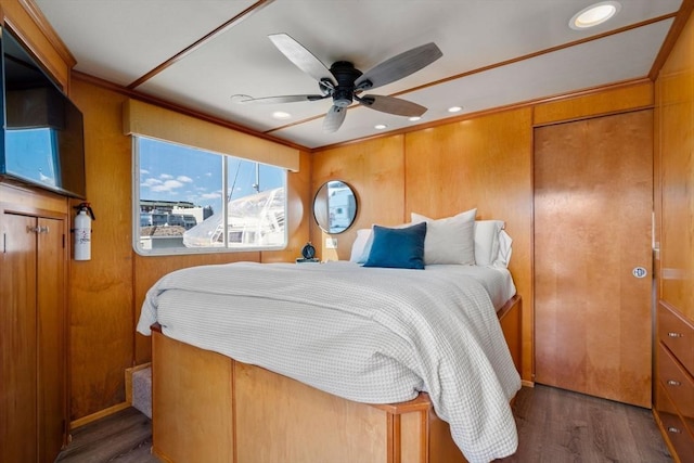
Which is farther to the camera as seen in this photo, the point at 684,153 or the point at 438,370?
the point at 684,153

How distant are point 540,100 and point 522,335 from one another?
1.96m

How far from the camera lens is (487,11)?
1.63 metres

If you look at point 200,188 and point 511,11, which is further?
point 200,188

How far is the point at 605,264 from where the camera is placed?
8.13 feet

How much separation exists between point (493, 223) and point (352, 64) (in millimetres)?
1720

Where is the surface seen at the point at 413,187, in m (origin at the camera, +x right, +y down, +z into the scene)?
(0.69, -0.46, 3.38)

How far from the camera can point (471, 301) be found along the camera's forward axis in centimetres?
143

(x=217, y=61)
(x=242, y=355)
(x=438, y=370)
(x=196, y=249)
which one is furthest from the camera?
(x=196, y=249)

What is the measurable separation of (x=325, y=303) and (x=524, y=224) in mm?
2238

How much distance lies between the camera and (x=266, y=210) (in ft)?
12.5

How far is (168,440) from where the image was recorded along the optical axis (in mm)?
1765

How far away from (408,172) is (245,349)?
2.57 m

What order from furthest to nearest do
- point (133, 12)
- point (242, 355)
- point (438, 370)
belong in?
point (133, 12) > point (242, 355) > point (438, 370)

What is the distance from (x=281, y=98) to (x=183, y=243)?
166cm

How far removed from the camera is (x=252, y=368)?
4.64 ft

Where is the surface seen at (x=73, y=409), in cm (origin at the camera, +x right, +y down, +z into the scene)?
(-181, 117, 214)

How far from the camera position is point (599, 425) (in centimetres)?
211

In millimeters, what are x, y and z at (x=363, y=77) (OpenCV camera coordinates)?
(95, -872, 1842)

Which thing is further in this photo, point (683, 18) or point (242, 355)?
point (683, 18)

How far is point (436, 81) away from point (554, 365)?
2.43 m

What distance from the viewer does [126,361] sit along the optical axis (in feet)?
7.98

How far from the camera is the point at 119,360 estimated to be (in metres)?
2.39
